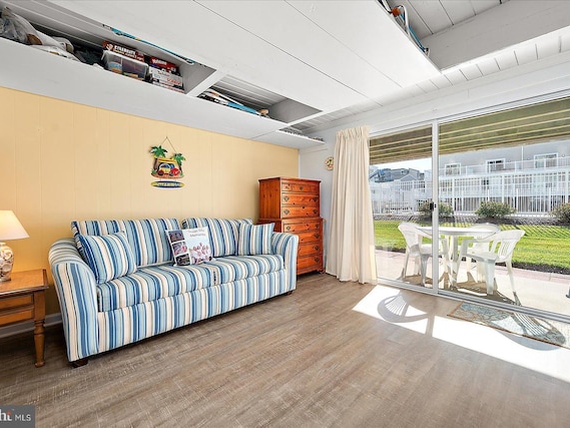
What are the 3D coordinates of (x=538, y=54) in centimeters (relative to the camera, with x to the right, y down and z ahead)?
(229, -144, 233)

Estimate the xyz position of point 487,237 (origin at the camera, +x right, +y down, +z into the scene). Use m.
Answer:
(2.28, 0.26, 2.91)

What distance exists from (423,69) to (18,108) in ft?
11.7

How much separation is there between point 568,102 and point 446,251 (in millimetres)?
1821

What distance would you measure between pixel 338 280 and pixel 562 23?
131 inches

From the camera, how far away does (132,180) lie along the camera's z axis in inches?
116

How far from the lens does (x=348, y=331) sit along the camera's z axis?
230 cm

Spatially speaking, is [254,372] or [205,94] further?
[205,94]

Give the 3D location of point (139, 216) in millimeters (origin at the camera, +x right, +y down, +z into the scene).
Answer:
(-1678, 24, 3012)

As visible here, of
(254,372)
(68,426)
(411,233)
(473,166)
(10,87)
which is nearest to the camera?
(68,426)

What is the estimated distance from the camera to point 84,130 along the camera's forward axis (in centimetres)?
264

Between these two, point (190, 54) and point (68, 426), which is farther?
point (190, 54)

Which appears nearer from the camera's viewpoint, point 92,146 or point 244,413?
point 244,413

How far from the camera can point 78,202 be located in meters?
2.62

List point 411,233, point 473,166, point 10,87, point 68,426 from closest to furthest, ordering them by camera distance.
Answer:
1. point 68,426
2. point 10,87
3. point 473,166
4. point 411,233

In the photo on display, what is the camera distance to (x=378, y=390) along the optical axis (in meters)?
1.56

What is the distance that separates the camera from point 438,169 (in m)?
3.22

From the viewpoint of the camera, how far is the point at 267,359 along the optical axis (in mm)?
1897

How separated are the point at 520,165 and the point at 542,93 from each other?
685 mm

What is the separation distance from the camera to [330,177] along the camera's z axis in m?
4.37

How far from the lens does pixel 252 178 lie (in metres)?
4.12

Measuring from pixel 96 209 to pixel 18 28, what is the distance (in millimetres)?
1580

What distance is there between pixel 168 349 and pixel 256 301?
1.03 meters
